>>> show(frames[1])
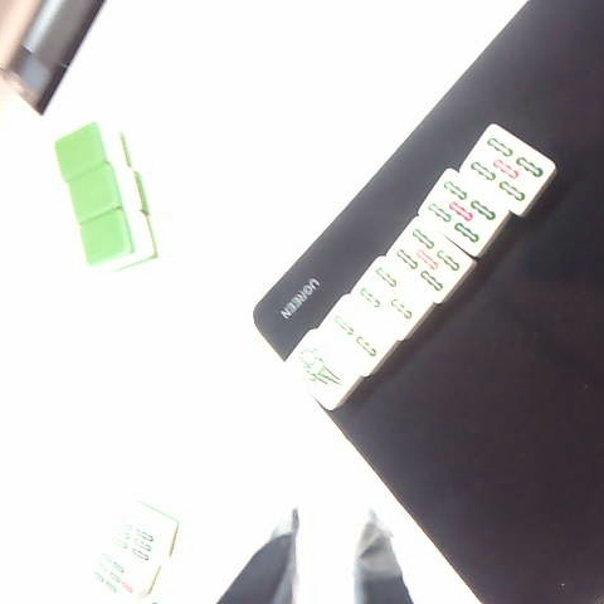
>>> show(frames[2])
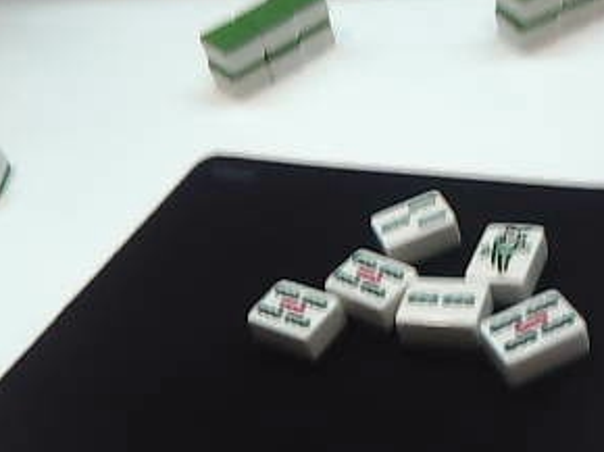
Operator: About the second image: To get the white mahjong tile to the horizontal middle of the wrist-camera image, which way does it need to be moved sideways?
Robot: left
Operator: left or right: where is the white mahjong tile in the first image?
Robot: right
